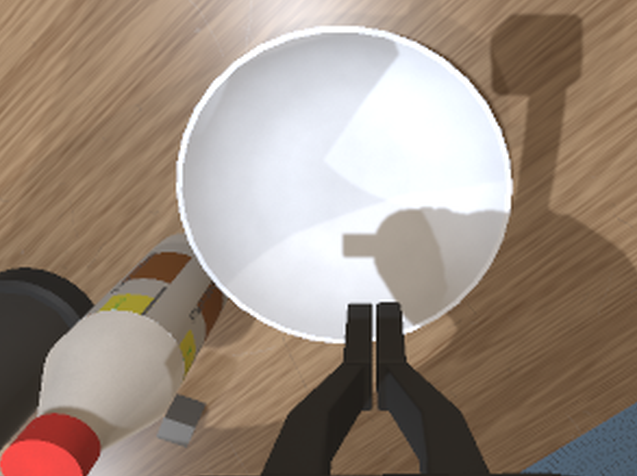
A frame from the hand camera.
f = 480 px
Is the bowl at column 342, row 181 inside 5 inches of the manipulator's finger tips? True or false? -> False
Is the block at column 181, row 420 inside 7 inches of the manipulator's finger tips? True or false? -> False
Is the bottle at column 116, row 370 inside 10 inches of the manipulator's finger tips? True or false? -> True
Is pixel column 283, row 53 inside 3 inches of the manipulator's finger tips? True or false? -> False
